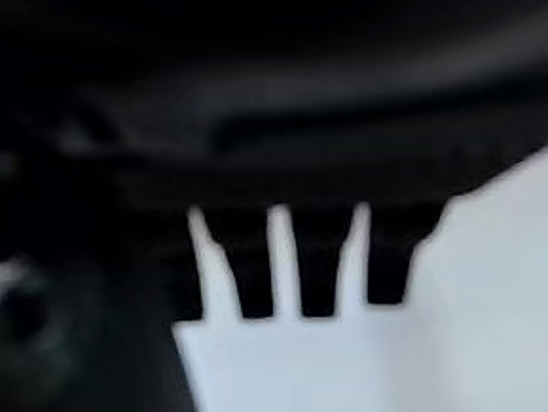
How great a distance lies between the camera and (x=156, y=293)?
2.61 inches

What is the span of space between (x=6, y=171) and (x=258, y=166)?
24 millimetres

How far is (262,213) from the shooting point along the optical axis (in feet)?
0.372

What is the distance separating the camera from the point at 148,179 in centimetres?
6.0

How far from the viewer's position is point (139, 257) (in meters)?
0.064

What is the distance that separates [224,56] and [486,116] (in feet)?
0.078

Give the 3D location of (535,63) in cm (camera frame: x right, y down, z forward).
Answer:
(2.1, -1.1, 4.8)

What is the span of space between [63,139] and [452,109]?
1.38 inches

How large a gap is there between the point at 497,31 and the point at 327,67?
0.53 inches

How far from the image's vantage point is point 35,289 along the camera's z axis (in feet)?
0.176

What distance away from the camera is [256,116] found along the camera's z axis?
0.053 meters

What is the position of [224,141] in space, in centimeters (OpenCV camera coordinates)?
(-0.5, -0.6, 5.6)

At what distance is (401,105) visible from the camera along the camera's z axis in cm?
5.2

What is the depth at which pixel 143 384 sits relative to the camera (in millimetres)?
62

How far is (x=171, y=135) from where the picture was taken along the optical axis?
0.179ft

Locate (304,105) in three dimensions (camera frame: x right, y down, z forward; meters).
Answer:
(0.003, -0.008, 0.052)
